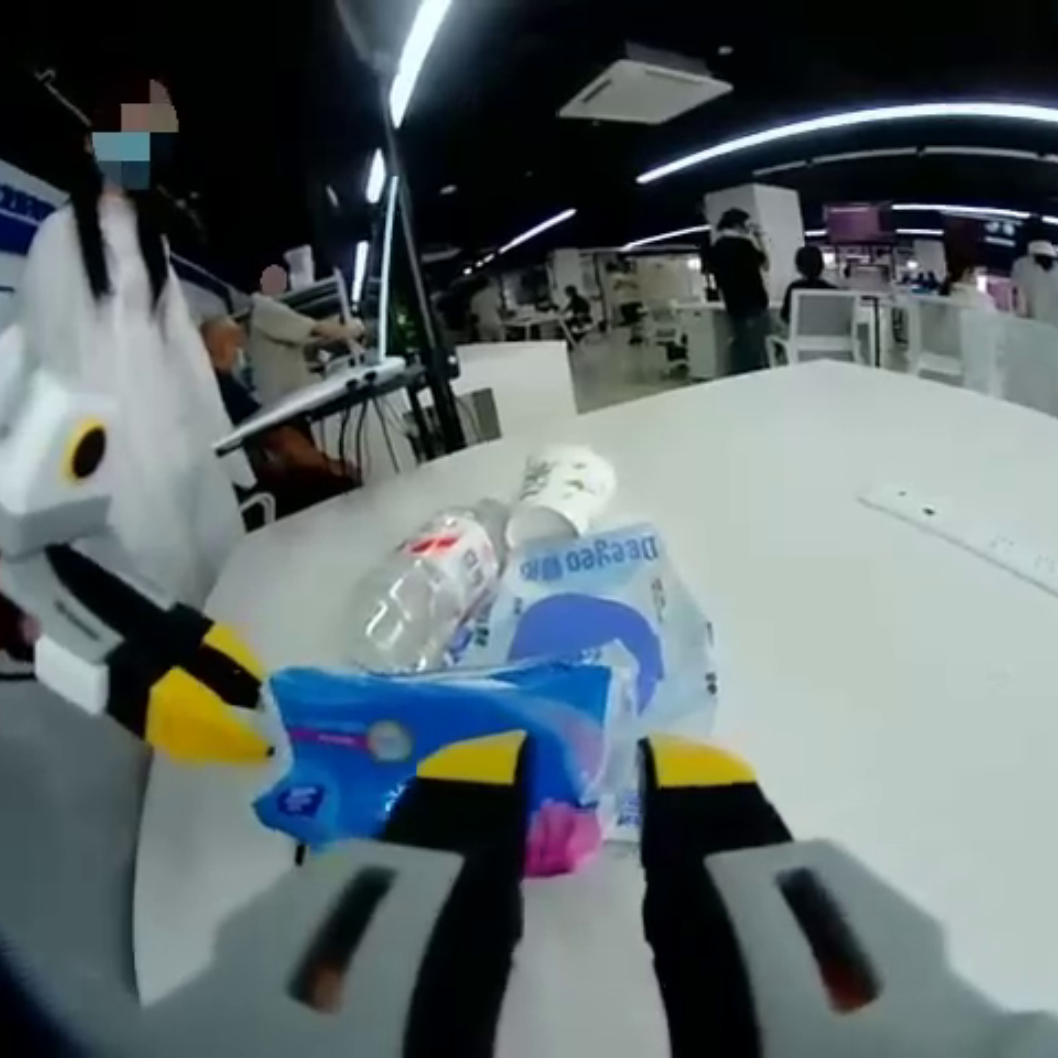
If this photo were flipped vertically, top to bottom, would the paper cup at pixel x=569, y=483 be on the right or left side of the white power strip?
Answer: left
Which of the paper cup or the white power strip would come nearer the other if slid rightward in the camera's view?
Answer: the paper cup
